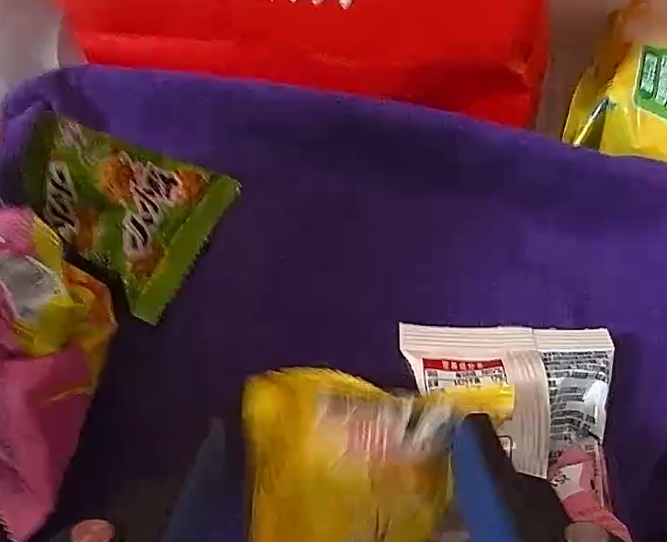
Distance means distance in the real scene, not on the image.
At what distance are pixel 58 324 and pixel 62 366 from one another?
0.041ft

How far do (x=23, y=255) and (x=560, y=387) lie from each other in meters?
0.168

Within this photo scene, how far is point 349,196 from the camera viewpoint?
225 millimetres

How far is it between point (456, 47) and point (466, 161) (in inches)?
1.72

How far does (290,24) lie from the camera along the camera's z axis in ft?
0.669

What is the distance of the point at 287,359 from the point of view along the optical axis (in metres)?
0.193

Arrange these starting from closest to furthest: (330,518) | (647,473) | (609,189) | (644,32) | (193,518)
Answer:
1. (193,518)
2. (330,518)
3. (647,473)
4. (609,189)
5. (644,32)

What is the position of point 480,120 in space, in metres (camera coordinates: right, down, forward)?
(0.056, -0.057, 0.205)

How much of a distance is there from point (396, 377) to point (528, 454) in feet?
0.178

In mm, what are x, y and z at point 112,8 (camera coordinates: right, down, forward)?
(-103, -123, 231)

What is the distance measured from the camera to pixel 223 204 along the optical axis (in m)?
0.231

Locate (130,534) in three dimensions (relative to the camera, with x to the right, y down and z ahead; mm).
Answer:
(-30, 39, 73)

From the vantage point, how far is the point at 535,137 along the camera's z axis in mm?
197

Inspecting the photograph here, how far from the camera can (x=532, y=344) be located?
0.162m

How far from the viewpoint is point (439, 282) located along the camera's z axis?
0.659 ft

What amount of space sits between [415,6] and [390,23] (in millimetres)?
12

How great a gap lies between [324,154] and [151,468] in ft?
0.451

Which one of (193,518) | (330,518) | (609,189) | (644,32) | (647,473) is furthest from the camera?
(644,32)

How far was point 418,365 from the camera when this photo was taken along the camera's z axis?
0.159 metres

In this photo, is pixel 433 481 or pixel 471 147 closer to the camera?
pixel 433 481

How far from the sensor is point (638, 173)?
0.184 m

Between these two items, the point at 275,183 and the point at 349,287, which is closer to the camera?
the point at 349,287

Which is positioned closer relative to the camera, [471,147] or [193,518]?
[193,518]
